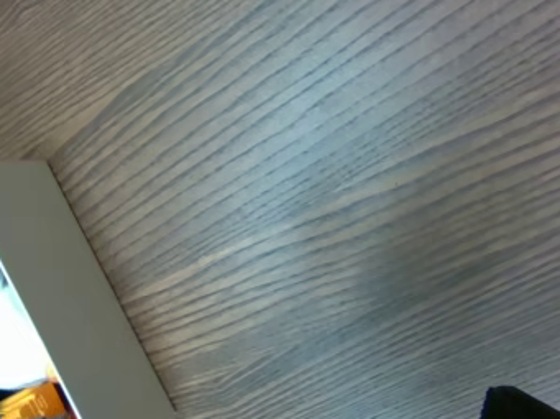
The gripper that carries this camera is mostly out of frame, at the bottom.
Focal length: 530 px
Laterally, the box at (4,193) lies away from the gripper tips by 5 inches left.
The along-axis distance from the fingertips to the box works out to 8 inches.
